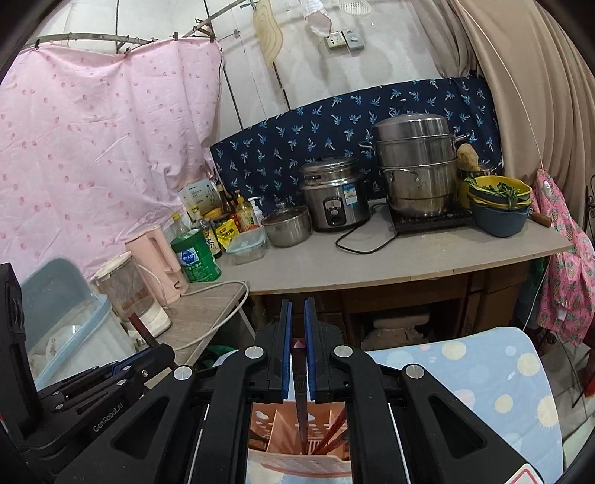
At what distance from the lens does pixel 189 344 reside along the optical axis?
0.45m

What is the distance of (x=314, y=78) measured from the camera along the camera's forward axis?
904 mm

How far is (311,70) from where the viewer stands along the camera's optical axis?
88.6 cm

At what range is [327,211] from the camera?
0.81 m

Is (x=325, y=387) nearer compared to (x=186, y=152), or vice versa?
(x=325, y=387)

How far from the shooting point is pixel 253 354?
2.92 inches

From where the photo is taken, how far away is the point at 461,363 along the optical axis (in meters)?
0.29

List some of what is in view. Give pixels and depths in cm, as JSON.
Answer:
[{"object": "basket", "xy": [293, 428], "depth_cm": 22.7}, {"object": "grey kitchen worktop", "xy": [372, 261], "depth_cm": 61.6}]

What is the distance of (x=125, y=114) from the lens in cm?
60.4

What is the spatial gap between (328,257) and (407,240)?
254mm

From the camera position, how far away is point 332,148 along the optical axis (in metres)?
0.96

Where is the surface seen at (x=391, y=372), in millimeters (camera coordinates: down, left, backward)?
(43, -32, -68)

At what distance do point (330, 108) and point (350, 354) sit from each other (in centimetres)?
103.6

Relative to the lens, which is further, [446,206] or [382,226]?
[382,226]

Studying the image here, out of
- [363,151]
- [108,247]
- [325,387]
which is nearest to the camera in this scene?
[325,387]

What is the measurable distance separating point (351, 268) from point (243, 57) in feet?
4.00

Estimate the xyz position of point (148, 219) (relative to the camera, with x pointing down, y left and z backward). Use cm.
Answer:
(-11.9, 58.1, -75.3)

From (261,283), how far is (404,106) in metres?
0.92
